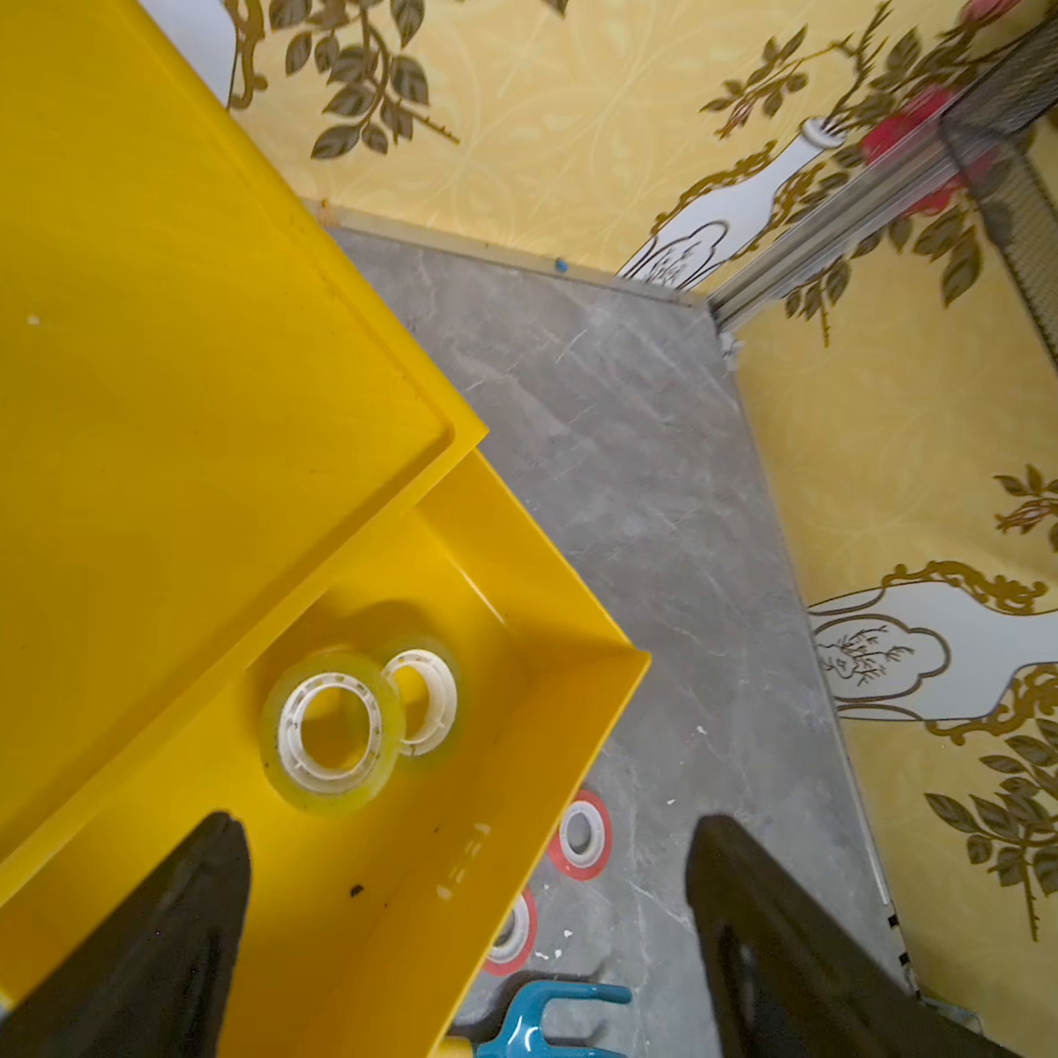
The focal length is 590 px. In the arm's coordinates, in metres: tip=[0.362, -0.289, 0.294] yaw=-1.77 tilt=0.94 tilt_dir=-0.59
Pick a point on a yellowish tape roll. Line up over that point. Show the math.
Yellowish tape roll: pixel (334, 707)
Spot straight below the gripper: (292, 806)
Offset right in the image ≈ 0.012 m
Offset up in the image ≈ 0.030 m
Image right, in the arm's axes = (cos(yaw), sin(yaw)) = (cos(-1.77), sin(-1.77)) = (-0.198, -0.980)
Image up, in the arm's axes = (-sin(yaw), cos(yaw)) = (0.980, -0.198)
Move = offset right * image right + offset up * image up = 0.012 * (-0.198, -0.980) + 0.030 * (0.980, -0.198) = (0.027, -0.018) m
Goal = tip + move = (0.362, -0.289) + (0.027, -0.018) = (0.389, -0.307) m
Length of the move = sqrt(0.027^2 + (-0.018)^2) = 0.032 m
Lined up already (within 0.02 m)? 0.032 >= 0.02, so no
